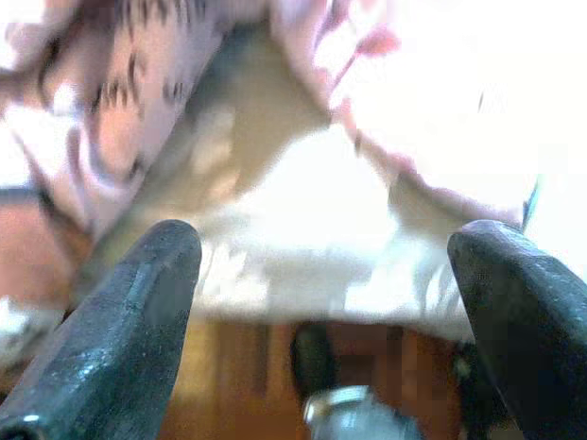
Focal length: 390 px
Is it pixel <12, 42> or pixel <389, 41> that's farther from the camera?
Pixel <389, 41>
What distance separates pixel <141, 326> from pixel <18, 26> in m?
0.17 m
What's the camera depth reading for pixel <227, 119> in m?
0.22 m
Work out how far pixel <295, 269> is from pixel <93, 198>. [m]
0.12 m
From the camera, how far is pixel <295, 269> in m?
0.23 m
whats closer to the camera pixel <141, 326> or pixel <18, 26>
Pixel <141, 326>
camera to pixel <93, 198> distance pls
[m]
0.18 m
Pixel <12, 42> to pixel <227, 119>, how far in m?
0.10 m
